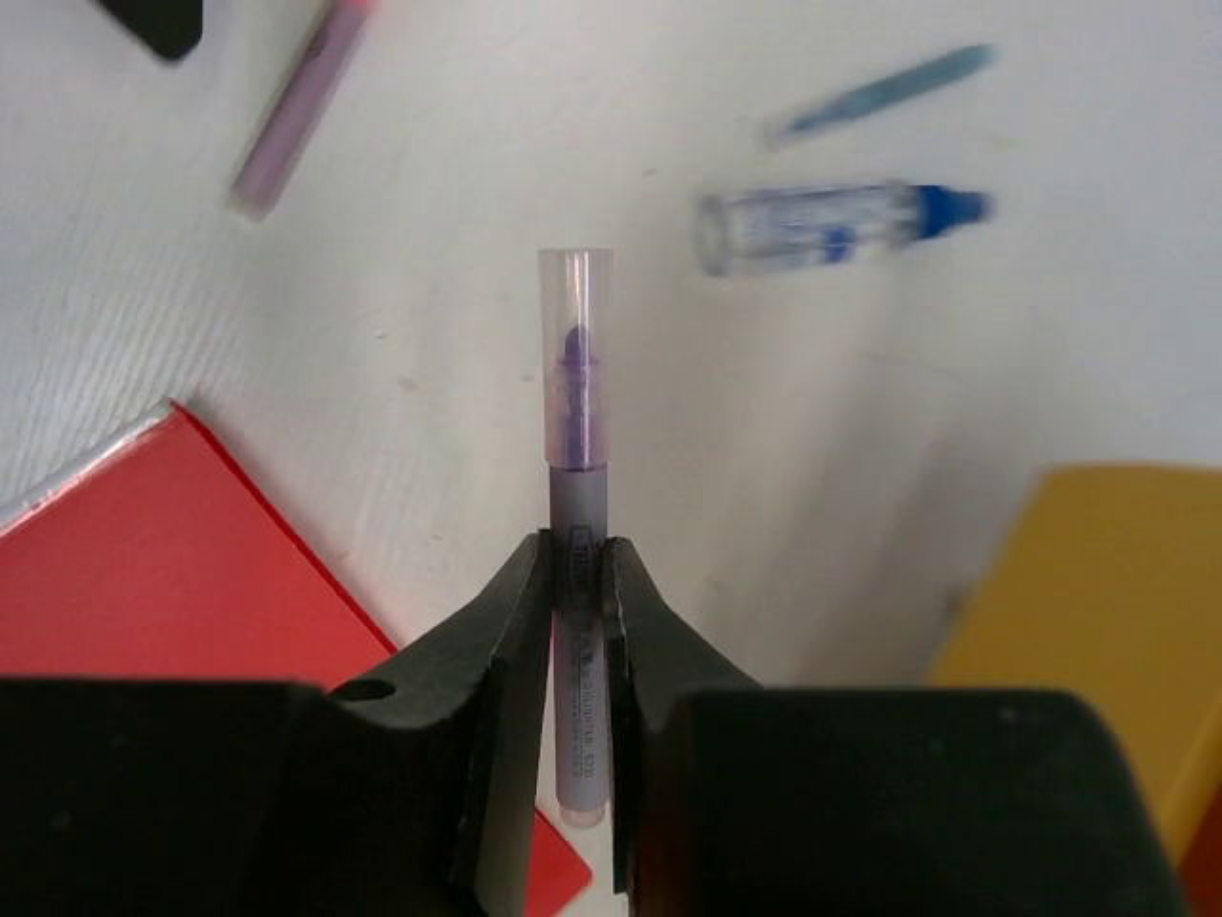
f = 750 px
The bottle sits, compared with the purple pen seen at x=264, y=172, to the right in the photo.
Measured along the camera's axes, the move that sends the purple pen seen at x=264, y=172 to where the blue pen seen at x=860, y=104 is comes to 23 centimeters right, 5 centimeters up and 6 centimeters forward.
